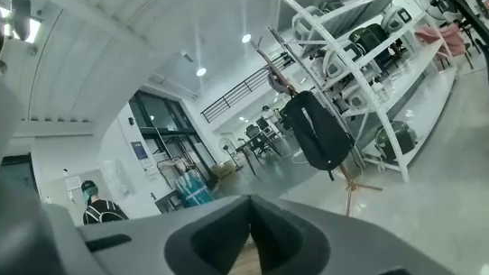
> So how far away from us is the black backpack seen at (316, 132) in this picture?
86.6 cm
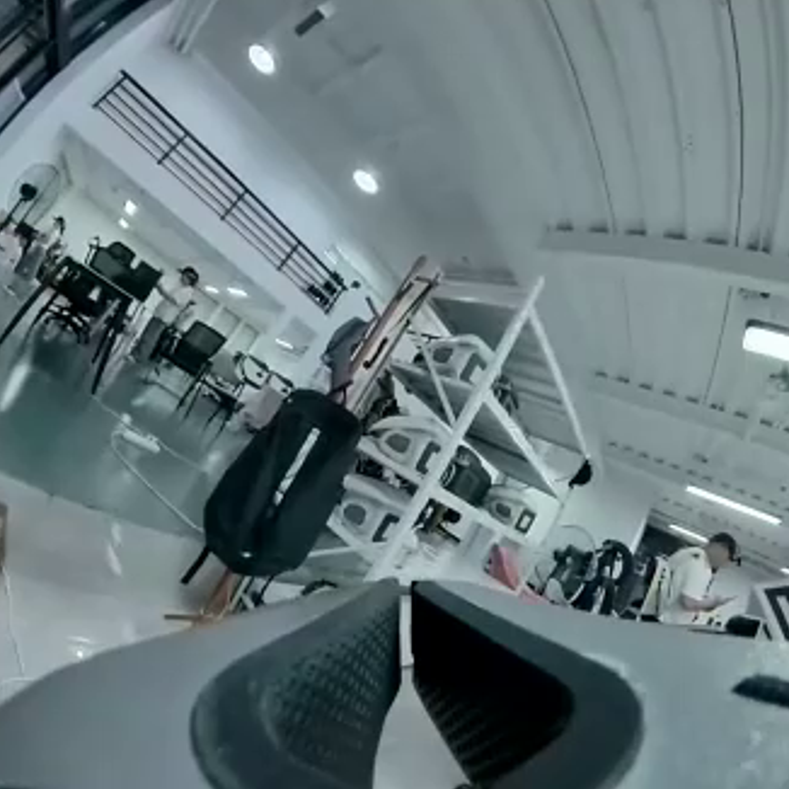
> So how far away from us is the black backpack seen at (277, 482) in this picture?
102.3 cm
